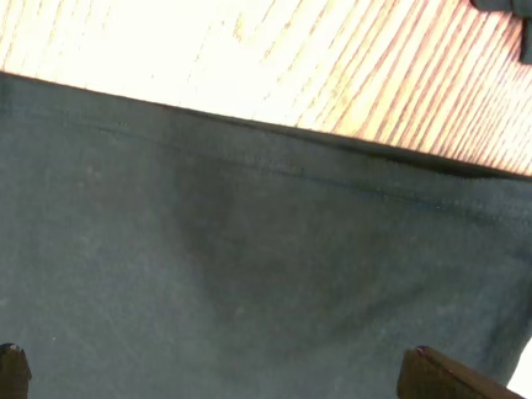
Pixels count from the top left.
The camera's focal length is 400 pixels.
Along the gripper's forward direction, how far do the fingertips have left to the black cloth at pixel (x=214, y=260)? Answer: 10.7 centimetres
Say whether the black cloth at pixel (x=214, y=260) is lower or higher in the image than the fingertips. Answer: higher
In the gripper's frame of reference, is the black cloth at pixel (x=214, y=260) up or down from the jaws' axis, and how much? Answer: down 3.3 centimetres
